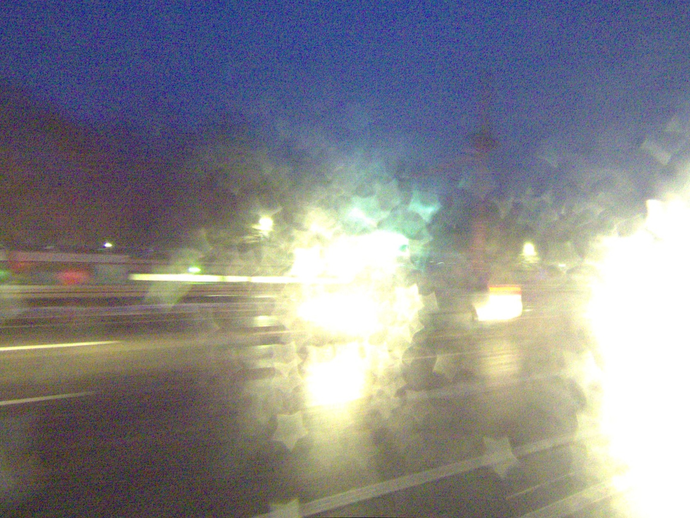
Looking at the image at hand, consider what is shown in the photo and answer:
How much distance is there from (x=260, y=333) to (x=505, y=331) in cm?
524

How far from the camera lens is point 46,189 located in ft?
125

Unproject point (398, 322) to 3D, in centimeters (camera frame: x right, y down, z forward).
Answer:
(100, 112, 779)

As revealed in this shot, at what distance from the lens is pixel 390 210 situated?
1259 inches

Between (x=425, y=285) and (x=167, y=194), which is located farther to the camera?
(x=167, y=194)

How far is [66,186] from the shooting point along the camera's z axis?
1460 inches

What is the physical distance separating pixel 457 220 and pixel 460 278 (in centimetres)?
2787

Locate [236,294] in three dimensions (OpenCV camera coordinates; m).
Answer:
(-3.26, 1.02, 13.00)

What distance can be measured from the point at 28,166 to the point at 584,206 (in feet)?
157

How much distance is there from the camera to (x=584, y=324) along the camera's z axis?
1021cm

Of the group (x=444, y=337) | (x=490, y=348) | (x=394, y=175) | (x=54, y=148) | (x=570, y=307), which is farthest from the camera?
(x=54, y=148)

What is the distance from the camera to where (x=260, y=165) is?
90.3ft

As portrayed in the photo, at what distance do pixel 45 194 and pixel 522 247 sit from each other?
40404mm

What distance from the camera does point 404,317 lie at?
7.80 meters

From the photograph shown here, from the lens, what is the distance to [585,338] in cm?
844

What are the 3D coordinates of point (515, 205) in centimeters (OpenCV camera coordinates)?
(1495, -447, 3644)

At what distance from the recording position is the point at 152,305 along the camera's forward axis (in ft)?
39.0

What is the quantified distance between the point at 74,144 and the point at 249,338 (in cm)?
3675

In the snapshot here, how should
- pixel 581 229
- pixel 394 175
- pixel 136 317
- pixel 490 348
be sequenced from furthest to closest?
pixel 581 229 > pixel 394 175 > pixel 136 317 > pixel 490 348

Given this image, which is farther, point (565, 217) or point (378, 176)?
point (565, 217)

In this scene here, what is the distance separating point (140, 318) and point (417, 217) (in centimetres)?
2449

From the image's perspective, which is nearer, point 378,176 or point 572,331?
point 572,331

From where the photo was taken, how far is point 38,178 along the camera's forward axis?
120 feet
